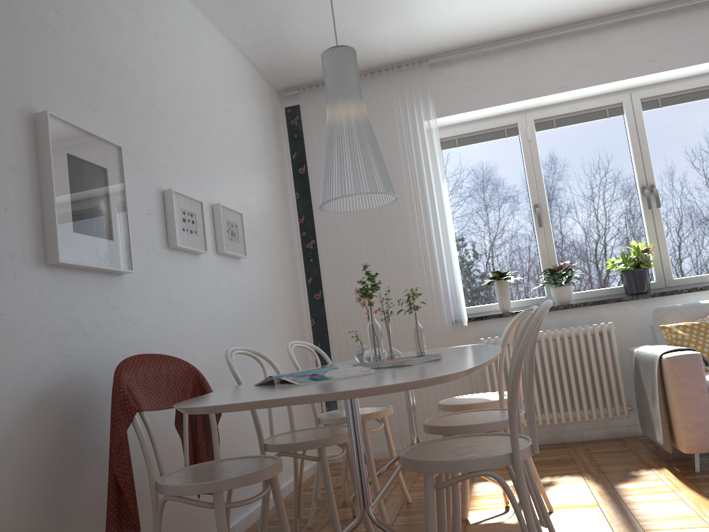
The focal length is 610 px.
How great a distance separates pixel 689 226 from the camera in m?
4.40

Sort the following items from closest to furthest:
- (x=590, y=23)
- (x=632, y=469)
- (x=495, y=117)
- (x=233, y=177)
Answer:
(x=632, y=469) → (x=233, y=177) → (x=590, y=23) → (x=495, y=117)

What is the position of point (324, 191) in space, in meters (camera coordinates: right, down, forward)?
(-0.11, -0.31, 2.21)

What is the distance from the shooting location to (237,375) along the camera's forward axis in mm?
2468

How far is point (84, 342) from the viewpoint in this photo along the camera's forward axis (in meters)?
2.16

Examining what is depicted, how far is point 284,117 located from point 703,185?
316cm

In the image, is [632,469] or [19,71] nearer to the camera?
[19,71]

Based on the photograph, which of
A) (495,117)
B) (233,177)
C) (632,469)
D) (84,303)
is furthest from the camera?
(495,117)

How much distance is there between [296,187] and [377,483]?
8.55ft

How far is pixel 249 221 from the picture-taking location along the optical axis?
12.7ft

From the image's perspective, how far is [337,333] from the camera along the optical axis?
180 inches

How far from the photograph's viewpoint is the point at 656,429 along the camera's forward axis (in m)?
3.38

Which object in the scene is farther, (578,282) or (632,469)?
(578,282)

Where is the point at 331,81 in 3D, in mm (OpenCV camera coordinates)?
(-86, -721, 2268)

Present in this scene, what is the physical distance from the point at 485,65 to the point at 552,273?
1.62 m

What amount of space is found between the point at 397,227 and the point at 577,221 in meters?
1.35

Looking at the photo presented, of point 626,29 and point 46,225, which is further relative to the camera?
point 626,29

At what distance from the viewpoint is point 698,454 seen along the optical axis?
3.11 meters

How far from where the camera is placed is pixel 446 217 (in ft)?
14.7

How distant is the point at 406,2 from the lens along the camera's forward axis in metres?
3.81

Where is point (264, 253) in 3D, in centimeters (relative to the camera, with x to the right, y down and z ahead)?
(-59, -15, 403)

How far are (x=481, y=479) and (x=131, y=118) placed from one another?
2.65 m

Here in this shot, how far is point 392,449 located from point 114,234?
1.79 metres
